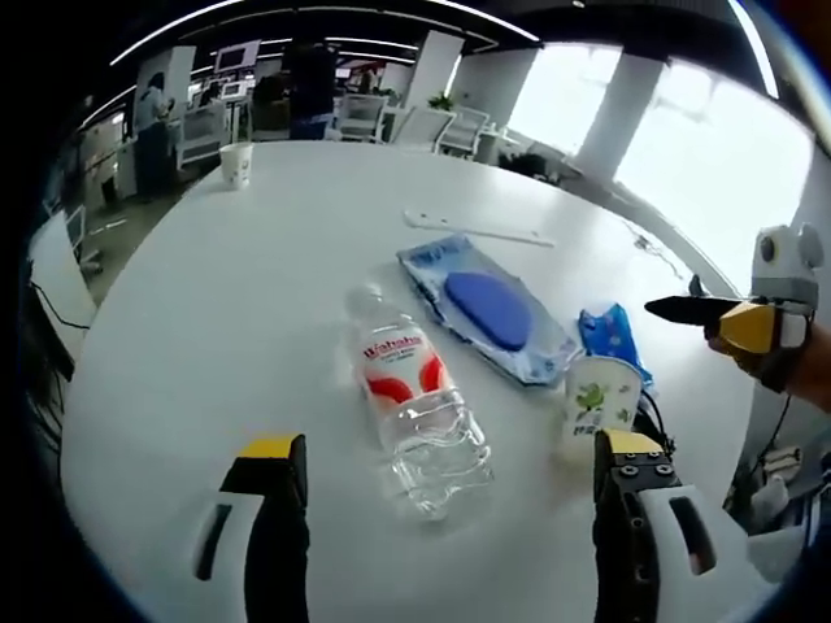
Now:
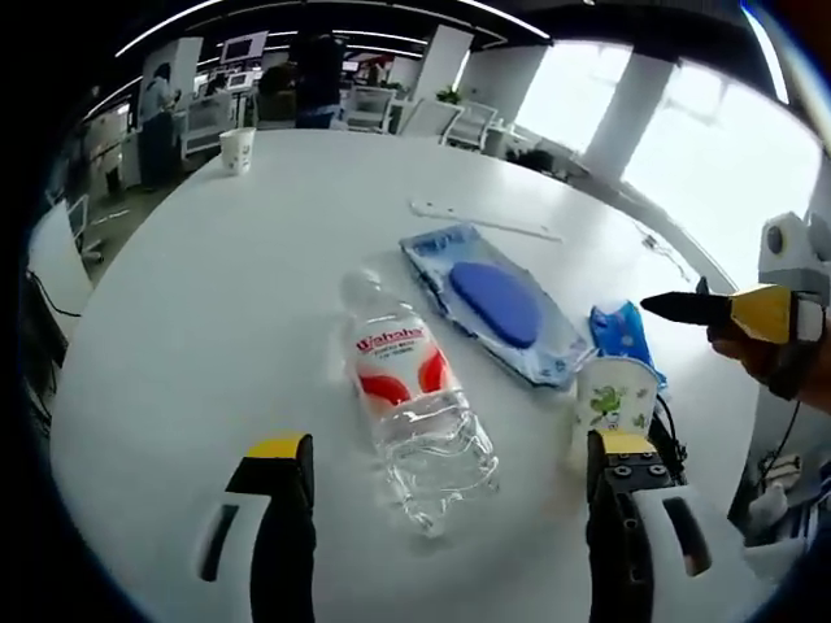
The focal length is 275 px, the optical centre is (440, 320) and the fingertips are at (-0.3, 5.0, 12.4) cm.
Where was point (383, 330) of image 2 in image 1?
[386, 338]
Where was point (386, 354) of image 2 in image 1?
[390, 360]
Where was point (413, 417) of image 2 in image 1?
[414, 414]
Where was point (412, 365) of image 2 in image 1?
[413, 368]
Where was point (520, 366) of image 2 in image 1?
[511, 368]
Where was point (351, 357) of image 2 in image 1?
[358, 363]
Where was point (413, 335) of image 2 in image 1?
[413, 342]
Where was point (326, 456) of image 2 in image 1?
[333, 453]
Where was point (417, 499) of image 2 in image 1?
[421, 488]
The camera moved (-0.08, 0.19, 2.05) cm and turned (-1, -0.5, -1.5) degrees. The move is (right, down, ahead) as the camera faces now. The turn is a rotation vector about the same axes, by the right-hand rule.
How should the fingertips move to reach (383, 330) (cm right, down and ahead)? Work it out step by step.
Match in image 1: (386, 338)
Lens distortion: small
With the camera's turn undone = (386, 338) rotated by (1, 0.5, 1.5) degrees = (388, 332)
Disparity in x = 388 - 383 = 5 px, too small to triangulate
Depth ≈ 14.7 cm
Right of the camera = (x - centre x) · depth / focal length = (383 - 440) · 14.7 / 275 = -3.0 cm
Down from the camera = (y - centre y) · depth / focal length = (330 - 320) · 14.7 / 275 = 0.5 cm
From the fingertips = (right, down, depth) - fingertips = (-3.0, 0.5, 14.7) - (-0.3, 5.0, 12.4) = (-2.7, -4.5, 2.3) cm
If I closed now, would that point be between the fingertips? no
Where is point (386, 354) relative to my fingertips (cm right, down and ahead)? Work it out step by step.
Match in image 1: (390, 360)
Lens distortion: small
With the camera's turn undone = (390, 360) rotated by (1, 0.5, 1.5) degrees = (392, 354)
Disparity in x = 392 - 386 = 6 px, too small to triangulate
Depth ≈ 13.6 cm
Right of the camera = (x - centre x) · depth / focal length = (386 - 440) · 13.6 / 275 = -2.7 cm
Down from the camera = (y - centre y) · depth / focal length = (354 - 320) · 13.6 / 275 = 1.7 cm
From the fingertips = (right, down, depth) - fingertips = (-2.7, 1.7, 13.6) - (-0.3, 5.0, 12.4) = (-2.4, -3.3, 1.2) cm
If I closed now, would that point be between the fingertips? no
